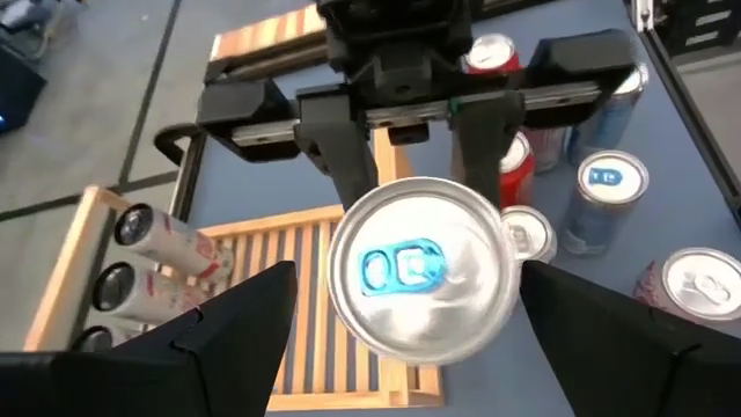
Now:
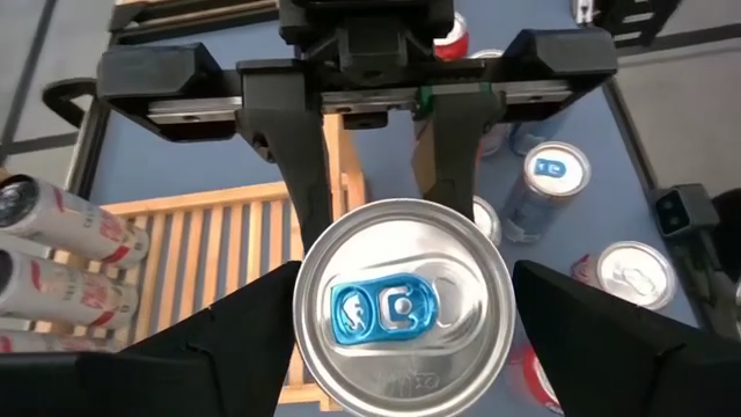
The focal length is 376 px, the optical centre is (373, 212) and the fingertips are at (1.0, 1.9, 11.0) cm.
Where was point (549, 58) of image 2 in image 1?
[565, 61]
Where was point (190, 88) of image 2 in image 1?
[261, 113]
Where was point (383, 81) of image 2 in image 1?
[414, 95]
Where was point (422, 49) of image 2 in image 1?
[448, 66]
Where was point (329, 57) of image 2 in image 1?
[369, 79]
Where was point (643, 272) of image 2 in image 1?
[716, 280]
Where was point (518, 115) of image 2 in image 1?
[552, 120]
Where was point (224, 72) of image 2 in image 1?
[288, 101]
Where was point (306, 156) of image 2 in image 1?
[351, 159]
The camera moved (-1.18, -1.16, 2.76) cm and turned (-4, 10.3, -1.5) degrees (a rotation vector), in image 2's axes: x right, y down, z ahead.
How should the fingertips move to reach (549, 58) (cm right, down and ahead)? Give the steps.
In image 1: (565, 61)
Lens distortion: small
Corrected for the turn = (565, 61) rotated by (4, -10.3, 1.5) degrees = (494, 46)
Parallax in x = 494 - 549 = -55 px
Pixels from centre = 494 - 373 = 121 px
Depth = (focal length · move right - pixels from centre · move ahead) / parallax = (376 · (-1.18) - 121 · 2.76) / (-55) = (-443.68 - 333.96) / (-55) = -777.64 / (-55) = 14.1 cm
Right of the camera = (x - centre x) · depth / focal length = (549 - 373) · 14.1 / 376 = 6.6 cm
Down from the camera = (y - centre y) · depth / focal length = (58 - 212) · 14.1 / 376 = -5.8 cm
From the fingertips = (right, down, depth) - fingertips = (6.6, -5.8, 14.1) - (1.0, 1.9, 11.0) = (5.6, -7.7, 3.1) cm
Between the fingers? no
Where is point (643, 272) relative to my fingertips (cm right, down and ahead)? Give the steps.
In image 1: (716, 280)
Lens distortion: small
Corrected for the turn = (716, 280) rotated by (4, -10.3, 1.5) degrees = (605, 253)
Parallax in x = 605 - 643 = -38 px
Pixels from centre = 605 - 373 = 232 px
Depth = (focal length · move right - pixels from centre · move ahead) / parallax = (376 · (-1.18) - 232 · 2.76) / (-38) = (-443.68 - 640.32) / (-38) = -1084 / (-38) = 28.5 cm
Right of the camera ≈ 20.7 cm
Down from the camera ≈ 4.6 cm
From the fingertips = (right, down, depth) - fingertips = (20.7, 4.6, 28.5) - (1.0, 1.9, 11.0) = (19.7, 2.7, 17.5) cm
Between the fingers? no
